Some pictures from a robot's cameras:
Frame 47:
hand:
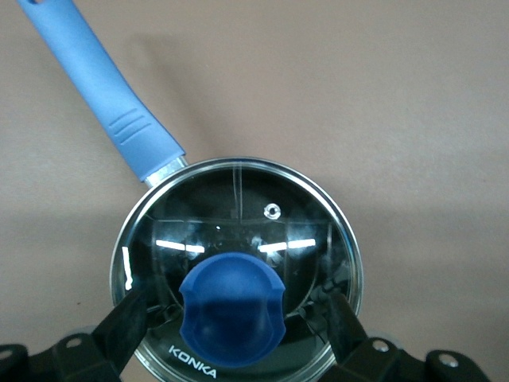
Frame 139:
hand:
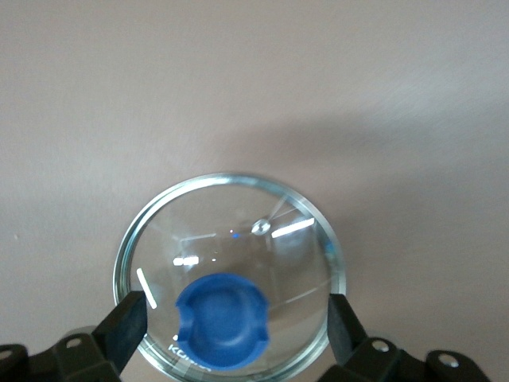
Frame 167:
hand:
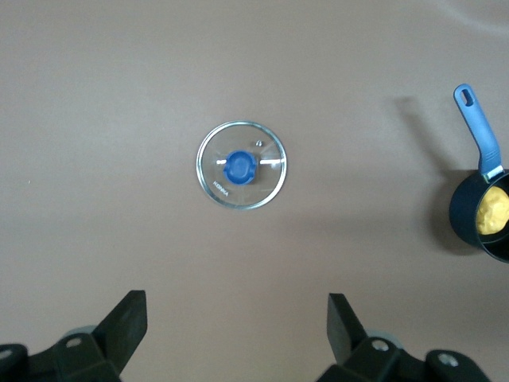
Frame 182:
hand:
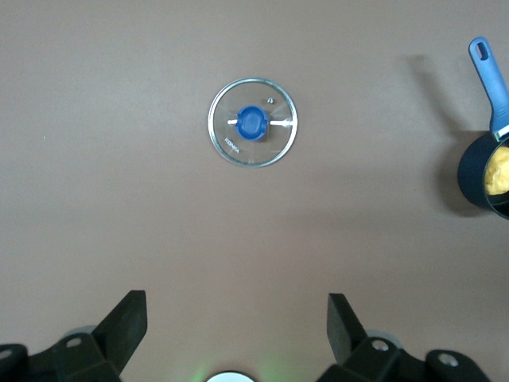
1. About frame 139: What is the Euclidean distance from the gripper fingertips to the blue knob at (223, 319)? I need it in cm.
roughly 2.2 cm
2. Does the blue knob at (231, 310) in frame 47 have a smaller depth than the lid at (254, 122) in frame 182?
yes
